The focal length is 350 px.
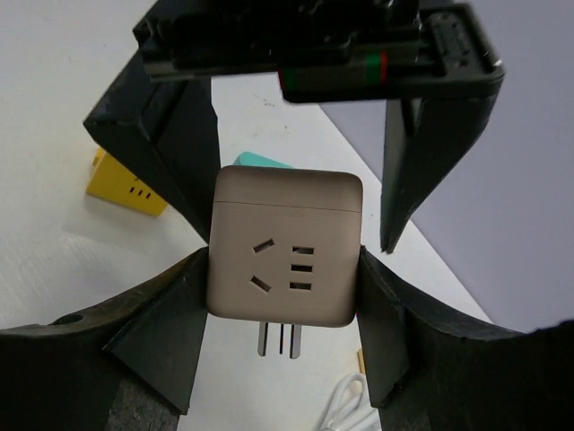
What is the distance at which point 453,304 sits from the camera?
23.54 inches

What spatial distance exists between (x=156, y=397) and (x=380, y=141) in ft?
2.10

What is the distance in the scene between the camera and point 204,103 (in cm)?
15.0

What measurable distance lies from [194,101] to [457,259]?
2.124 feet

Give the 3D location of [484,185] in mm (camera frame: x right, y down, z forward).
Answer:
(328, -48, 604)

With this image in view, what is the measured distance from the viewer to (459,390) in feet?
0.19

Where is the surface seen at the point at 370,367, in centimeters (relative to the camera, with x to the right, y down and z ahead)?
(2.5, 5.0, 11.3)

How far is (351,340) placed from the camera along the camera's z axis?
0.37 meters

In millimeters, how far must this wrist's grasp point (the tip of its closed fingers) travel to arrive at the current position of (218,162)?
55

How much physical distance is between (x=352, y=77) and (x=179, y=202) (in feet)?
0.28

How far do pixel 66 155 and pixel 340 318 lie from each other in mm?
257

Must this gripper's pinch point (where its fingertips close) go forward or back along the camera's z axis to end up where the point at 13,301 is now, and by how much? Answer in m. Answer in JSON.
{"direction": "forward", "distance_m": 0.051}

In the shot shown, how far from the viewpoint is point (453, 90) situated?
0.09 m

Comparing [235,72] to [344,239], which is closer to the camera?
[235,72]

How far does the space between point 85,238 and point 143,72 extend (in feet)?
0.55

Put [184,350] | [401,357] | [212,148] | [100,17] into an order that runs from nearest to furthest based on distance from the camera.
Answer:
[401,357], [184,350], [212,148], [100,17]

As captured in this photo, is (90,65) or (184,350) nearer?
(184,350)

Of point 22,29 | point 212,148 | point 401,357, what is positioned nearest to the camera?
point 401,357

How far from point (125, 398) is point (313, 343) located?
0.921 feet

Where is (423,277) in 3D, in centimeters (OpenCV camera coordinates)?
(21.5, 10.5, 58.3)

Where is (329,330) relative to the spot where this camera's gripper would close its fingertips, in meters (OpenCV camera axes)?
(0.041, 0.102, 0.211)

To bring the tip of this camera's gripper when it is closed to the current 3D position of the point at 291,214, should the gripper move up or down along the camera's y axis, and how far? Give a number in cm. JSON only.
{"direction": "up", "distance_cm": 1.8}

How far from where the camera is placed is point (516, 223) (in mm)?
599

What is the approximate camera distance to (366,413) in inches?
12.97

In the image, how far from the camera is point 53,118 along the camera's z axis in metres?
0.28

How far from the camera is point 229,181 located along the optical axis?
128 millimetres

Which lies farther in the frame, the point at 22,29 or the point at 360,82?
the point at 22,29
